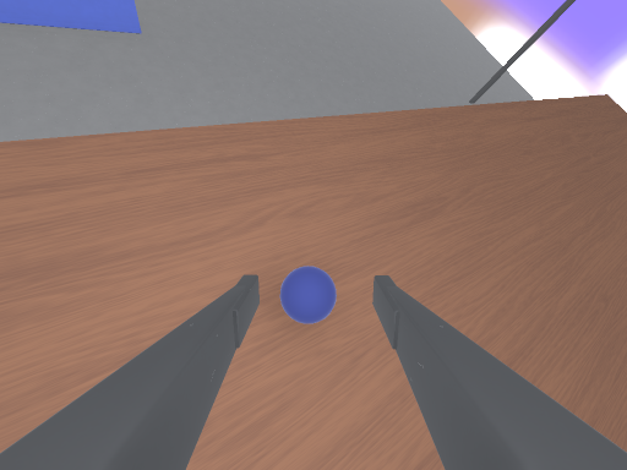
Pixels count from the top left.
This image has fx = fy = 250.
Of the point at 190,250 and the ball seen at 307,295, the one nearer the lens is the ball seen at 307,295.
The point at 225,273 sits 20.0 centimetres from the camera.
Seen from the camera, of the point at 345,158 and the point at 20,63 the further one is the point at 20,63.
